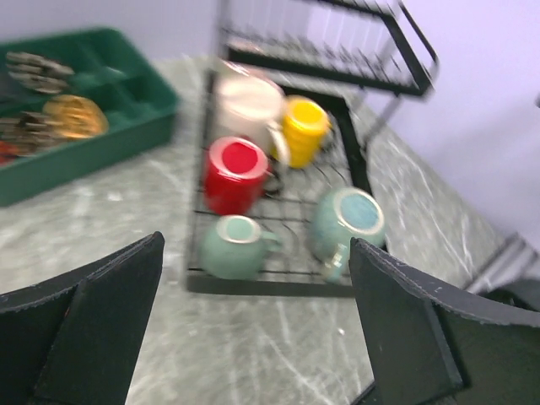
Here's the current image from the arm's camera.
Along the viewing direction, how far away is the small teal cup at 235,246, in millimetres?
Around 406 millimeters
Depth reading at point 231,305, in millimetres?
Around 450 millimeters
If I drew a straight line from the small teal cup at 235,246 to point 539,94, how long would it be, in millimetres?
Around 579 millimeters
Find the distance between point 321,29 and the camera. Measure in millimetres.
Around 860 millimeters
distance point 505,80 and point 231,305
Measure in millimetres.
Around 614 millimeters
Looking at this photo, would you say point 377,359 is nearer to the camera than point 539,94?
Yep
